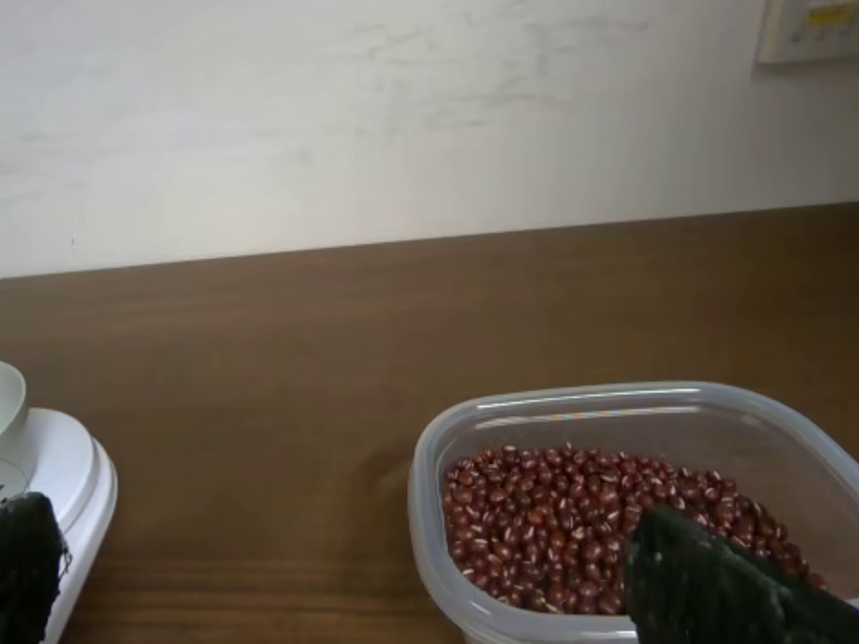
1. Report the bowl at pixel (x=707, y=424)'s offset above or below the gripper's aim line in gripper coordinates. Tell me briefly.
Move the gripper 8.0 cm down.
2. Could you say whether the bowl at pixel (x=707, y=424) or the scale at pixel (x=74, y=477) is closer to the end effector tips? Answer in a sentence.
Measured against the bowl at pixel (x=707, y=424) and the scale at pixel (x=74, y=477), the gripper tips sit closer to the bowl.
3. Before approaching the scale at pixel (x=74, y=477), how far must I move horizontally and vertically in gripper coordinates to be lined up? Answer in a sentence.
It's 14.6 cm to the left and 13.7 cm down in the gripper's frame.
